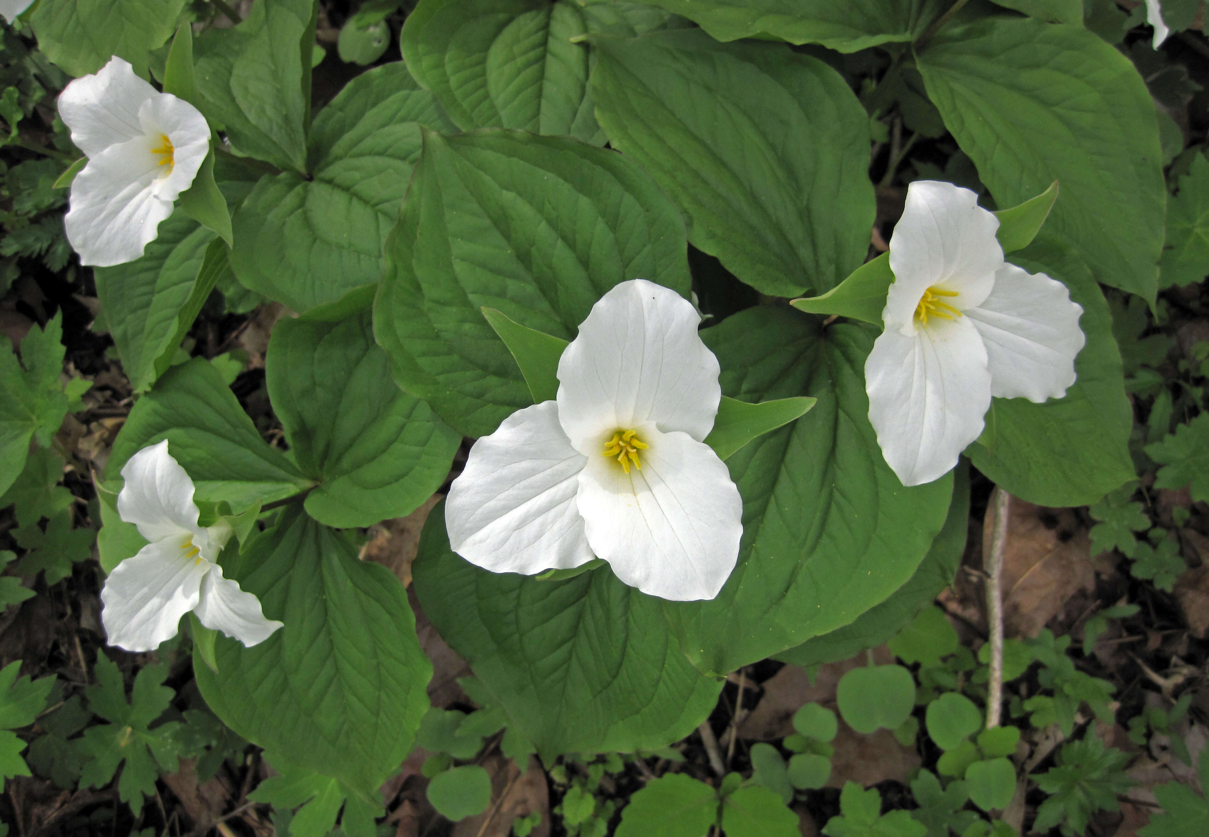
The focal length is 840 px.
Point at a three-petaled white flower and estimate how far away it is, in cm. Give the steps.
Pixel: (612, 458)
Endpoints: (535, 572), (699, 316)
Apparent span = √((699 − 535)² + (572 − 316)²) = 304 px
Physical span ≈ 9.1 cm
Depth = focal length × physical span ÷ apparent span = 840 × 9.1 ÷ 304 = 25.1 cm
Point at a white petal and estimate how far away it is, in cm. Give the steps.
Pixel: (637, 368)
Endpoints: (562, 425), (700, 320)
Apparent span = √((700 − 562)² + (425 − 320)²) = 173 px
Physical span ≈ 4.9 cm
Depth = focal length × physical span ÷ apparent span = 840 × 4.9 ÷ 173 = 23.8 cm
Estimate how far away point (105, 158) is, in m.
0.341
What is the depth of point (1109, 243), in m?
0.350
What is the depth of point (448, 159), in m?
0.297
